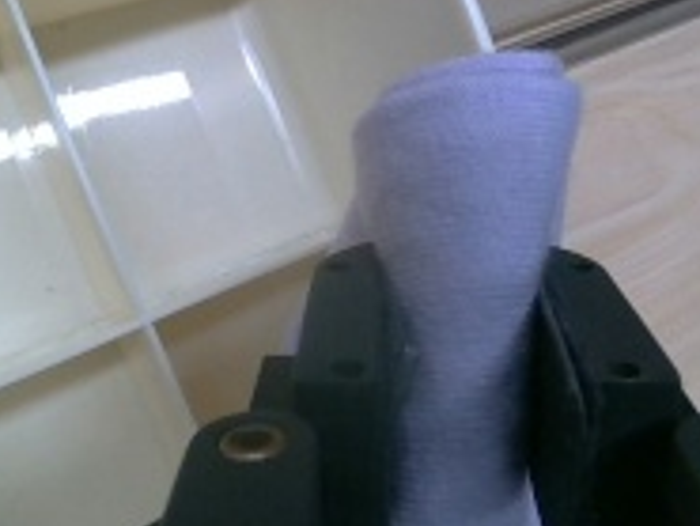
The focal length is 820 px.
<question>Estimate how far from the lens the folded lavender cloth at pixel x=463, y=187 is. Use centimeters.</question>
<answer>9.0</answer>
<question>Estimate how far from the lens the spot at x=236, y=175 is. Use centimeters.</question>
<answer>18.6</answer>
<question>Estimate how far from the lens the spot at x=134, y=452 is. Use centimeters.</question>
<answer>17.4</answer>
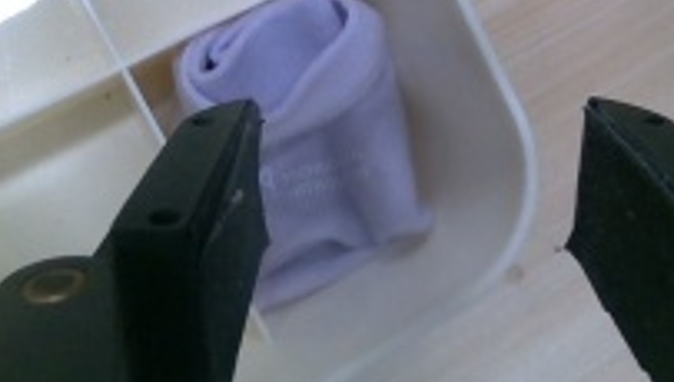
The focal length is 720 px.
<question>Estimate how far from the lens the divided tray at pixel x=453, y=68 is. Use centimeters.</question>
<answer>14.5</answer>
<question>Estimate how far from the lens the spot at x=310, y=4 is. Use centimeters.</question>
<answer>14.9</answer>
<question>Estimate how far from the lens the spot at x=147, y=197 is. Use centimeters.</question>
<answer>7.7</answer>
